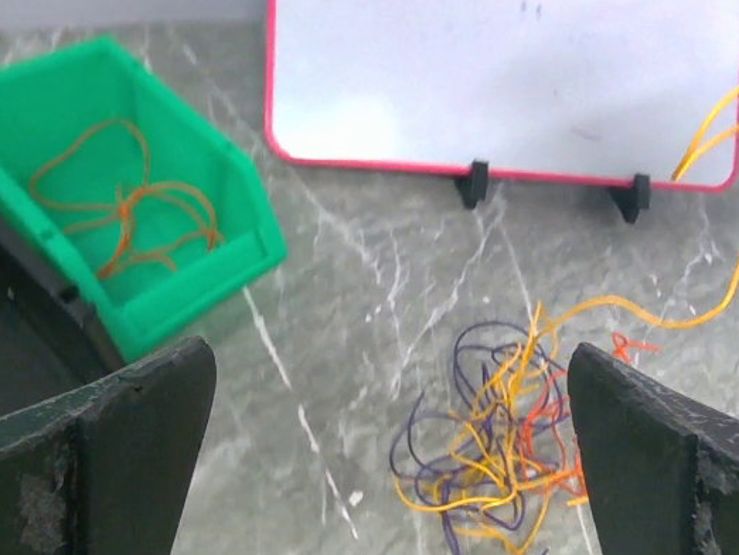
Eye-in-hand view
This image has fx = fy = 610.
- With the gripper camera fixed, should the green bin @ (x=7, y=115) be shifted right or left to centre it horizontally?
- right
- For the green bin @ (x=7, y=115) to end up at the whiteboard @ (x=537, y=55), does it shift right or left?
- right
